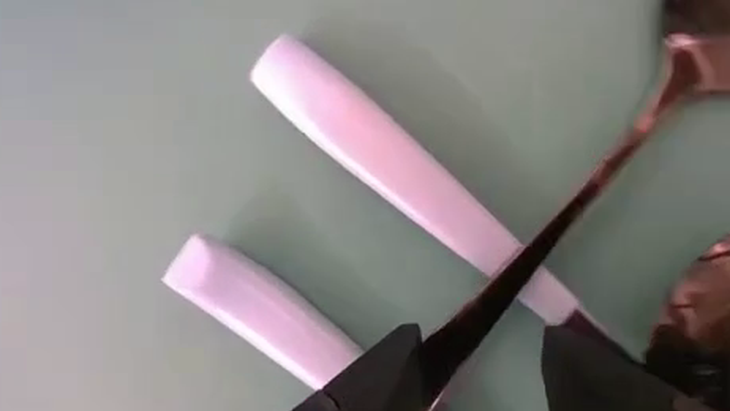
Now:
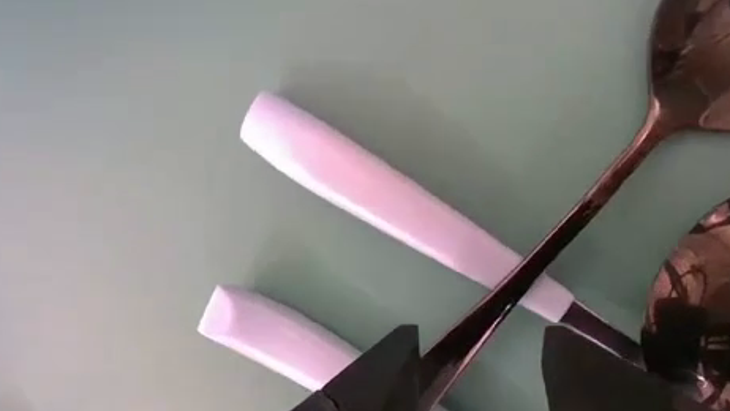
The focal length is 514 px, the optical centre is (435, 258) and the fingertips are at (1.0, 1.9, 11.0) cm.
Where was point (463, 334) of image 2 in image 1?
[459, 328]
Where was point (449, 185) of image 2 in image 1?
[454, 156]
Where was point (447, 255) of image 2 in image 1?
[447, 232]
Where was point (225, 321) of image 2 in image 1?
[195, 274]
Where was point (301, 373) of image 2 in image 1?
[272, 346]
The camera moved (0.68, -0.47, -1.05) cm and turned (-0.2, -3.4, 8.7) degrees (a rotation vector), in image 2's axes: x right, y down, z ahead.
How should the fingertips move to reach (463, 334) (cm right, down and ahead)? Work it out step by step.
Match in image 1: (459, 328)
Lens distortion: small
With the camera's turn undone = (459, 328) rotated by (0.2, 3.4, -8.7) degrees = (500, 320)
Shift in x = 500 - 463 = 37 px
Pixels from centre = 500 - 435 = 65 px
Depth = (focal length * move right - pixels from centre * move ahead) / shift = (514 * 0.68 - 65 * (-1.05)) / 37 = (349.52 - (-68.25)) / 37 = 417.77 / 37 = 11.3 cm
Right of the camera = (x - centre x) * depth / focal length = (463 - 435) * 11.3 / 514 = 0.6 cm
Down from the camera = (y - centre y) * depth / focal length = (334 - 258) * 11.3 / 514 = 1.7 cm
From the fingertips = (right, down, depth) - fingertips = (0.6, 1.7, 11.3) - (1.0, 1.9, 11.0) = (-0.4, -0.2, 0.3) cm
Would closing now pinch that exact spot? yes
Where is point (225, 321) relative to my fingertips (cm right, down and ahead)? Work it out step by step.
Match in image 1: (195, 274)
Lens distortion: small
With the camera's turn undone = (195, 274) rotated by (0.2, 3.4, -8.7) degrees = (236, 305)
Shift in y = 305 - 321 = -16 px
Pixels from centre = 305 - 258 = 47 px
Depth = (focal length * move down - pixels from centre * move ahead) / shift = (514 * (-0.47) - 47 * (-1.05)) / (-16) = (-241.58 - (-49.35)) / (-16) = -192.23 / (-16) = 12.0 cm
Right of the camera = (x - centre x) * depth / focal length = (225 - 435) * 12.0 / 514 = -4.9 cm
Down from the camera = (y - centre y) * depth / focal length = (321 - 258) * 12.0 / 514 = 1.5 cm
From the fingertips = (right, down, depth) - fingertips = (-4.9, 1.5, 12.0) - (1.0, 1.9, 11.0) = (-5.9, -0.4, 1.0) cm
Would closing now pinch that exact spot? no
